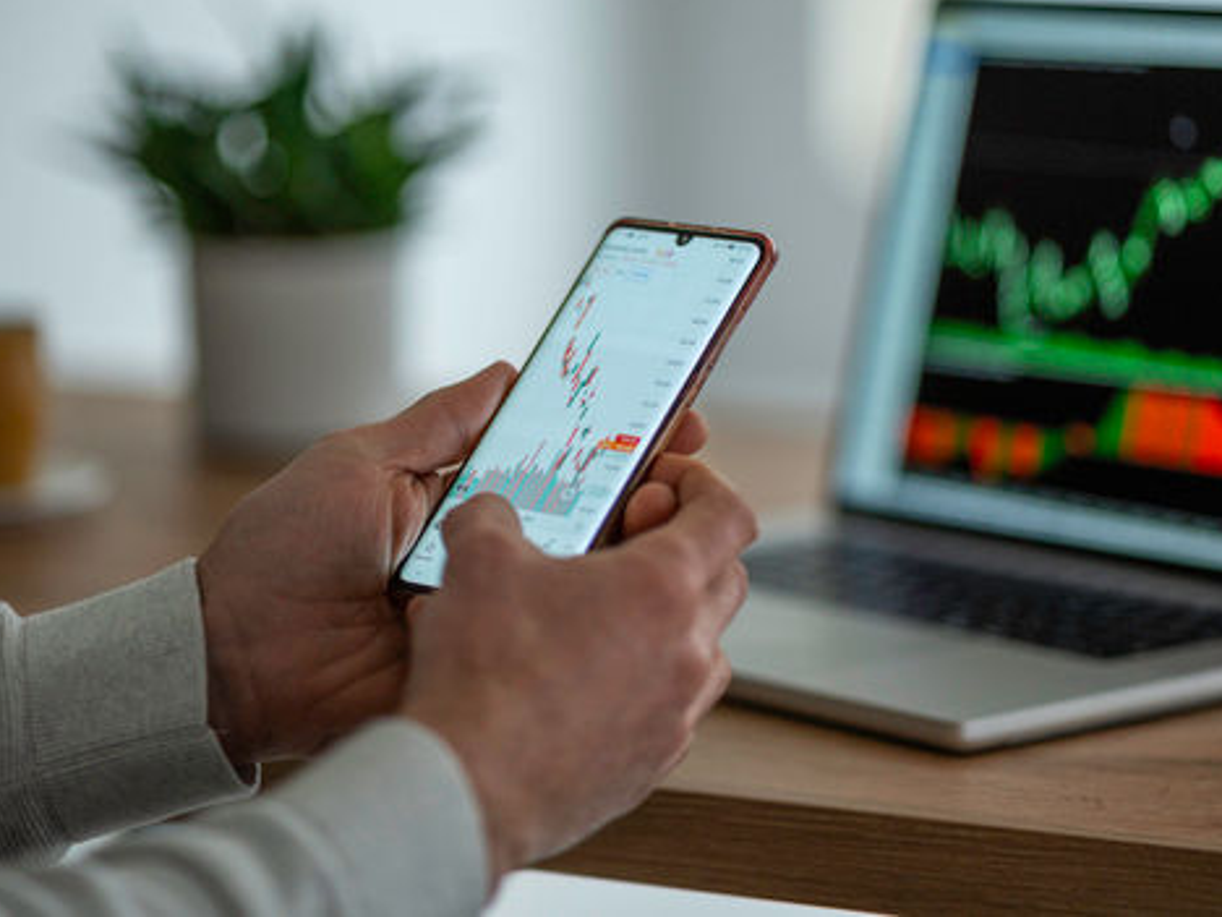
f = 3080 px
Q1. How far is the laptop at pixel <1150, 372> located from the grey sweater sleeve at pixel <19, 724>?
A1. 1.8 ft.

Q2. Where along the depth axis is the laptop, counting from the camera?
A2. 4.5 ft.

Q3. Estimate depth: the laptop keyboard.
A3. 4.3 ft.

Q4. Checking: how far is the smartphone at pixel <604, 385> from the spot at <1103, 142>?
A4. 1.2 ft.

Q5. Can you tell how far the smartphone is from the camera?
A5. 3.8 ft.

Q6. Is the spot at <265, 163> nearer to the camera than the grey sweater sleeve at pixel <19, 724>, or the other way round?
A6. The grey sweater sleeve at pixel <19, 724>.

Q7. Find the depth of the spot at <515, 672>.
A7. 3.3 ft.

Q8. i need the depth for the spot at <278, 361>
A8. 5.3 ft.

